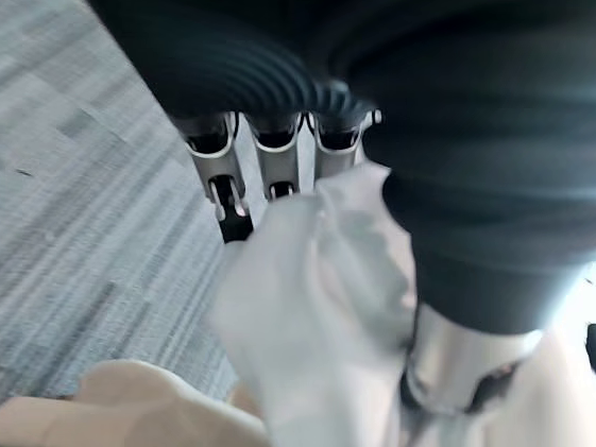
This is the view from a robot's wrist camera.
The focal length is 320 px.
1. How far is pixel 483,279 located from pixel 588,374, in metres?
0.055 m.
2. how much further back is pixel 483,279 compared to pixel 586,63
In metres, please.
0.020 m.
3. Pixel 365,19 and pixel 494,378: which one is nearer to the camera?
Pixel 365,19.
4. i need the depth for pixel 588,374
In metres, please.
0.085 m.
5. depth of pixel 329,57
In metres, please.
0.063 m.
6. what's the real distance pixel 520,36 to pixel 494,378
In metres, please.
0.073 m.
